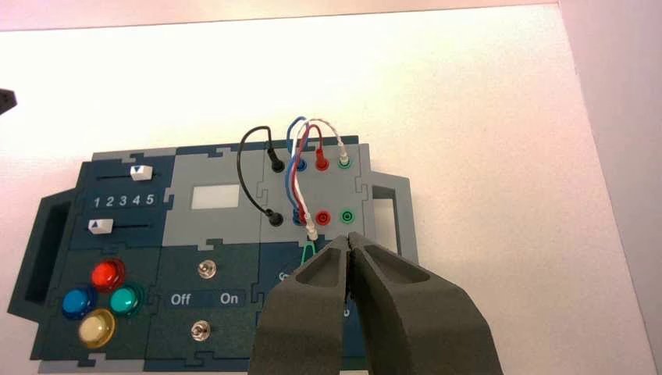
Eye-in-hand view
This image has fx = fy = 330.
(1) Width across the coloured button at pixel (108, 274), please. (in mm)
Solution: 29 millimeters
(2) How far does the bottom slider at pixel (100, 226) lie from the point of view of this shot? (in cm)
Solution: 32.6 centimeters
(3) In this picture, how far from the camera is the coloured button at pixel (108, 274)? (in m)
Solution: 0.307 meters
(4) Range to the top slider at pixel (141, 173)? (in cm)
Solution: 33.7 centimeters
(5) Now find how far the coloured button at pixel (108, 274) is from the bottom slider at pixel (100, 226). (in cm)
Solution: 5.2 centimeters
